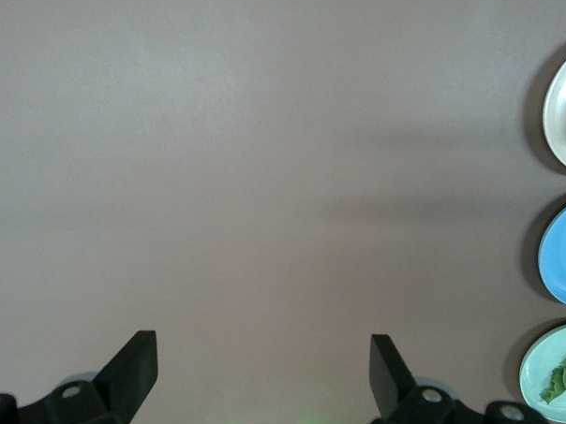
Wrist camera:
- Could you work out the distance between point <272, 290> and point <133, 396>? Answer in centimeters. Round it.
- 47 cm.
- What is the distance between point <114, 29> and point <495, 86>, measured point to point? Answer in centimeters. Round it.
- 53 cm.
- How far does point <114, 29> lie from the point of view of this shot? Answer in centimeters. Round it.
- 49 cm.
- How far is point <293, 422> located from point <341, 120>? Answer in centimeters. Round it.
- 55 cm.
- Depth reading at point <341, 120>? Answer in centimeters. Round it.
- 52 cm.
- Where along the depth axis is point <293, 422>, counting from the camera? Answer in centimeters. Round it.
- 67 cm.
